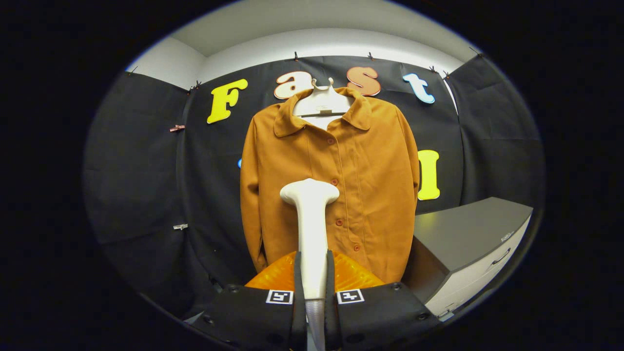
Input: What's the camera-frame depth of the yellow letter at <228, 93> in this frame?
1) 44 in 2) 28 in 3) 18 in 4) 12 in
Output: 2)
